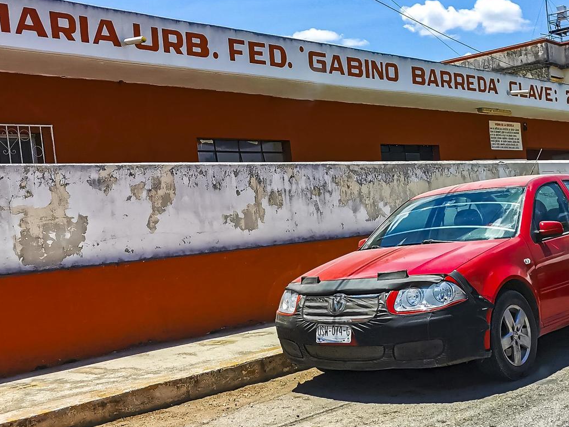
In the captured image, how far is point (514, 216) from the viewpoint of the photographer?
6.19 metres

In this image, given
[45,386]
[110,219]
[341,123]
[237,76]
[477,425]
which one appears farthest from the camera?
[341,123]

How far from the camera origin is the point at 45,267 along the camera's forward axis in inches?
292

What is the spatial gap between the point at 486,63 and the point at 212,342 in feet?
79.9

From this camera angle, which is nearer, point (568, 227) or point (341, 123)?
point (568, 227)

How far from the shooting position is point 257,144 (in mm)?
12999

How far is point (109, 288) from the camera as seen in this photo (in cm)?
779

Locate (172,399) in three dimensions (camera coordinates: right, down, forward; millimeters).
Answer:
(-930, 1543, 6082)

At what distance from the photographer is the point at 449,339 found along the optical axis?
5.15 meters

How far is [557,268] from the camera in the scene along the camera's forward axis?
20.2 ft

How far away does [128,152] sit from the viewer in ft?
35.8

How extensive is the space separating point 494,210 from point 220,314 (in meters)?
3.66

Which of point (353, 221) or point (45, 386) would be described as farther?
point (353, 221)

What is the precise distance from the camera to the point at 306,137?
13579 millimetres

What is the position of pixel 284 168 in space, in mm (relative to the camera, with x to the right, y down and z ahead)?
(5, -596, 9781)

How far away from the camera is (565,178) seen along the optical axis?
7.05 meters

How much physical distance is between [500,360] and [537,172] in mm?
9162

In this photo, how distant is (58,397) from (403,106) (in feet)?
37.3

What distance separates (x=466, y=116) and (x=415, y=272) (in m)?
12.7

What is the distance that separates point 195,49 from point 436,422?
7525 millimetres

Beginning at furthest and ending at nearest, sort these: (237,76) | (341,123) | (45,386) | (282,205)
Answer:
(341,123) > (237,76) > (282,205) > (45,386)

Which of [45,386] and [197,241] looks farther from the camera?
[197,241]

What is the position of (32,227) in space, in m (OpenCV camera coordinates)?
(-2.52, 0.14, 7.39)
